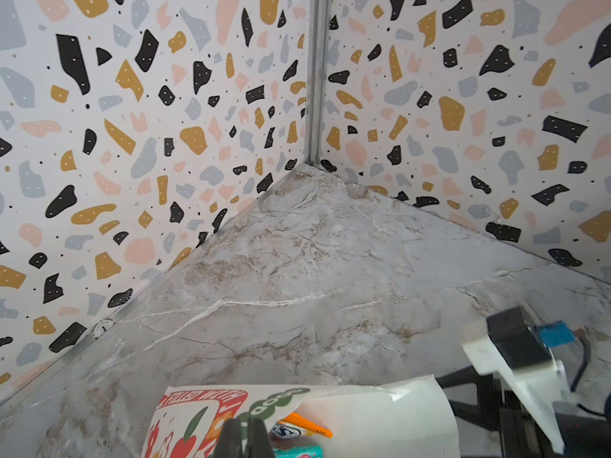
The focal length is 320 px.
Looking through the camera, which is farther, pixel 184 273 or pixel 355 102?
pixel 355 102

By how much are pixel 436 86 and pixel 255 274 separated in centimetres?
45.8

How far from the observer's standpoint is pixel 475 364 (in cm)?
26.0

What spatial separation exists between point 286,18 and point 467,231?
1.646 ft

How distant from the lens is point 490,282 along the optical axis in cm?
58.0

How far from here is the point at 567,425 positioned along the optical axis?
0.266 m

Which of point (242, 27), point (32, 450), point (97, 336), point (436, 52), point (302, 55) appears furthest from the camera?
point (302, 55)

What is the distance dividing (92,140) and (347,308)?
17.39 inches

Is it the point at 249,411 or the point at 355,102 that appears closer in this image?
the point at 249,411

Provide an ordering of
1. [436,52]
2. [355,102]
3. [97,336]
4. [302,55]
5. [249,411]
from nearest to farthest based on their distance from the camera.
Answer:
[249,411] → [97,336] → [436,52] → [302,55] → [355,102]

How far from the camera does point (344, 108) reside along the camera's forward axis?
766 mm

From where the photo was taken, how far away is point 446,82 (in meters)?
0.639

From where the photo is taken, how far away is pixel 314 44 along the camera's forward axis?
698 mm

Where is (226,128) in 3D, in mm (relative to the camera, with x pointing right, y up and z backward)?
(-151, 173, -588)

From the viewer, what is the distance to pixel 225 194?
0.652 m

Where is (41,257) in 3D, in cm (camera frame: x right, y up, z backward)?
(-36.7, -3.5, -37.8)

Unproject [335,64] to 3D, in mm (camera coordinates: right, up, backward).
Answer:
(54, 321, -724)

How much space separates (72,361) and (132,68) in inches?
16.40

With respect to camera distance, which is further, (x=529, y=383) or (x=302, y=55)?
(x=302, y=55)

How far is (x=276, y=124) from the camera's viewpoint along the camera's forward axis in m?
0.713

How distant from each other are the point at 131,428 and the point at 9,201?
0.313m

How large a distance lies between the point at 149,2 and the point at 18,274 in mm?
378

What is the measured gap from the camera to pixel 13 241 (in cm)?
34.2
